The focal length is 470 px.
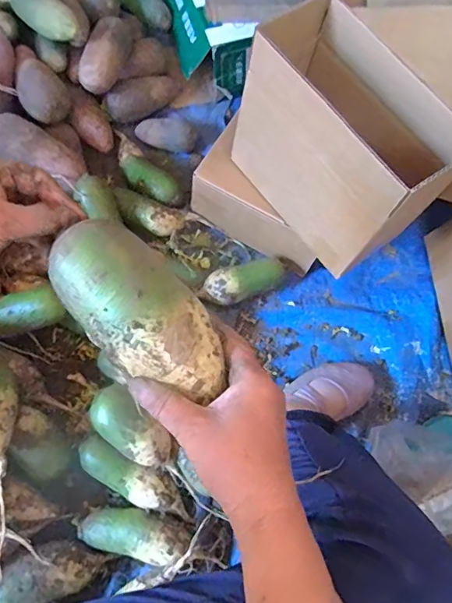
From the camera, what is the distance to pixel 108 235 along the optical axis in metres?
0.314

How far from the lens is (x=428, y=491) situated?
0.402 metres

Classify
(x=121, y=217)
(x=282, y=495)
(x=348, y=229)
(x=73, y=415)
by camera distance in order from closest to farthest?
(x=282, y=495), (x=348, y=229), (x=73, y=415), (x=121, y=217)

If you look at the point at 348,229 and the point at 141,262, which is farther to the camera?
the point at 348,229

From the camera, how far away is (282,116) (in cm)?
58.2

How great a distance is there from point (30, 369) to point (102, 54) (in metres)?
0.541

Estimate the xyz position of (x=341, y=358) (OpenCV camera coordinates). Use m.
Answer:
(0.189, 0.094, 0.774)

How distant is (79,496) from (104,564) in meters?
0.100

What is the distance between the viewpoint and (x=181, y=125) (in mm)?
881

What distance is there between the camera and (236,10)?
83.9cm

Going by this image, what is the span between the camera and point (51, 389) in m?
0.729

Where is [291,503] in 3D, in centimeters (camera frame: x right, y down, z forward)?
(3.7, 11.6, 27.2)

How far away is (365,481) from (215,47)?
2.474ft

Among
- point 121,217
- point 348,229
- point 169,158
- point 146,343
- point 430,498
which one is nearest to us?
point 146,343

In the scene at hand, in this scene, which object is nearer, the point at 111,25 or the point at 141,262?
the point at 141,262

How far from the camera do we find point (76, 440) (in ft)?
2.258

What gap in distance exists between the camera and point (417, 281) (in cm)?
81.1

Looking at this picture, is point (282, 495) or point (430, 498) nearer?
point (282, 495)

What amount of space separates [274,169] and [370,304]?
29.2 cm

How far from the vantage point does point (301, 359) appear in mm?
775

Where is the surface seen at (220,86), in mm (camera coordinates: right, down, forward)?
(-10, -404, 889)

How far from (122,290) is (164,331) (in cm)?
3.7

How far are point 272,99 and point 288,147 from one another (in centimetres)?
6.5
